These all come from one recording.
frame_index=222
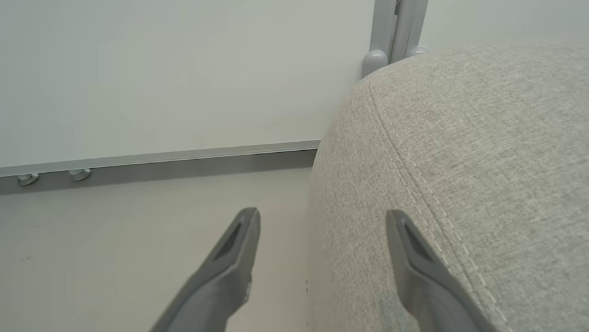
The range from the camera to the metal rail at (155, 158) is 22.2in.
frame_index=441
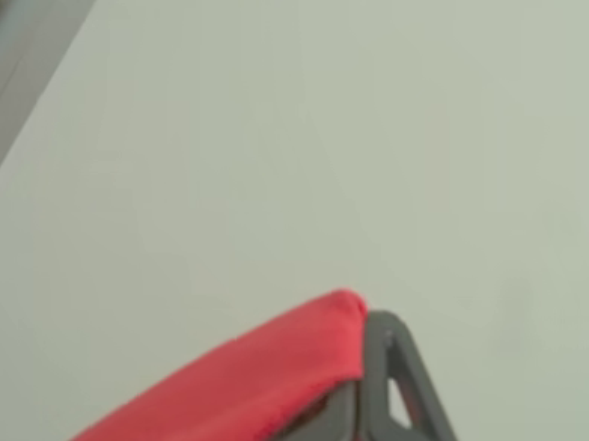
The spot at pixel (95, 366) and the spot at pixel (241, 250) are 5.0in apart.
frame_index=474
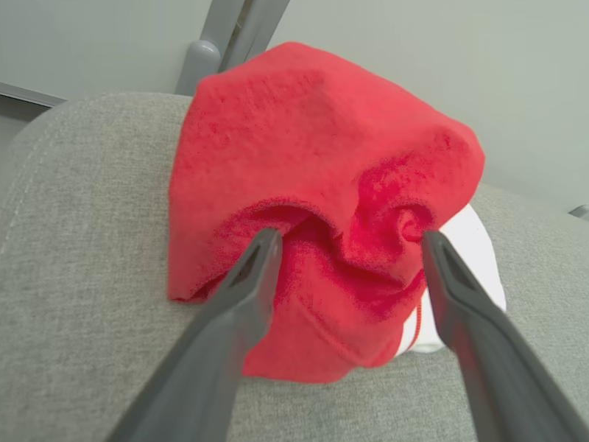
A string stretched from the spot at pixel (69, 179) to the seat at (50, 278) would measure 1.6in.
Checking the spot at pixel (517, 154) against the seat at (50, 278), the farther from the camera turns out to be the spot at pixel (517, 154).
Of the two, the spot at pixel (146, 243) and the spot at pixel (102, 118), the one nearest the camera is the spot at pixel (146, 243).
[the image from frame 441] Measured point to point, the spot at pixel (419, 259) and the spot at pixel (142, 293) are 8.5in apart.
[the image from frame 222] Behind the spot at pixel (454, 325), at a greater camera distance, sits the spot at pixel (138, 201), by 20.1in.
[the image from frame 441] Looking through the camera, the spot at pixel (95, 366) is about 19.7in away.
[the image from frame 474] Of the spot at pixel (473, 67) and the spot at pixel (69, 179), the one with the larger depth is the spot at pixel (473, 67).
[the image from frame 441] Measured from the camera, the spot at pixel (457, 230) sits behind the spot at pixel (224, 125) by 4.5in.
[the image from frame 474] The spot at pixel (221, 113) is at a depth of 5.0in.
